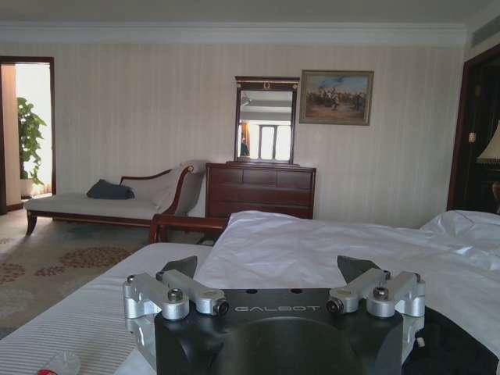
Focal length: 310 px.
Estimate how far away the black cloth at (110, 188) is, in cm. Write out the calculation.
Physical span ≈ 44.2 cm
Edge pixels: (91, 188), (131, 190)
Apparent span = sqrt((131 - 91)^2 + (190 - 188)^2) = 40 px
Depth = focal length * physical span / apparent span = 310 * 44.2 / 40 = 342.6 cm
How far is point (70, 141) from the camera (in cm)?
390.8
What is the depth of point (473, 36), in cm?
318.3
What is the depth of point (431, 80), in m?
3.388
